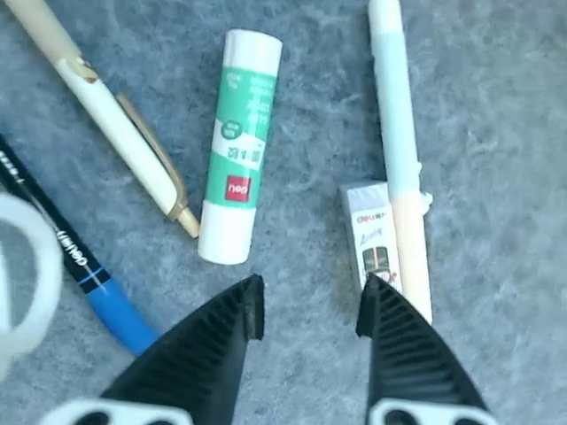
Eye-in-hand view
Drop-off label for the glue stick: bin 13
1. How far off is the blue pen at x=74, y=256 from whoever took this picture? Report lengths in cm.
15.4
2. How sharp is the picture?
The picture is a little soft, so the small print on the objects is hard to read.
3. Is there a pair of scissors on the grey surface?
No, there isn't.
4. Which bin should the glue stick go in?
Bin 13
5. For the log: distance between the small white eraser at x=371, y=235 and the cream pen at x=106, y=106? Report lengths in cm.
10.7
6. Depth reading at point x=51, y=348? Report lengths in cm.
17.1
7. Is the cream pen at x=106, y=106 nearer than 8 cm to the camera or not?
no
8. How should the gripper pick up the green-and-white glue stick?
Grip it gently across the middle of its round body so it doesn't roll away.
